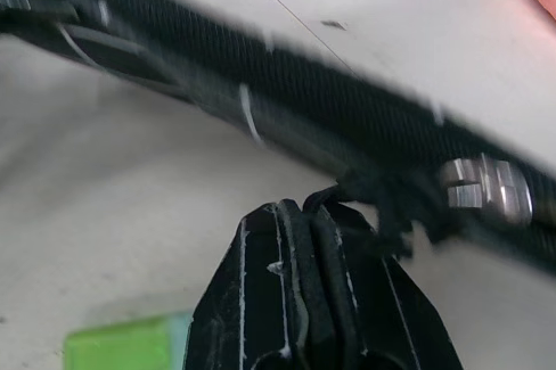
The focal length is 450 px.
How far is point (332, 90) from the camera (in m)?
0.08
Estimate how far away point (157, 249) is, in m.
0.18
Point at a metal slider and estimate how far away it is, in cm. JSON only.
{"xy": [484, 186], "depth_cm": 6.9}
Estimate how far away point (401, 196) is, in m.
0.07
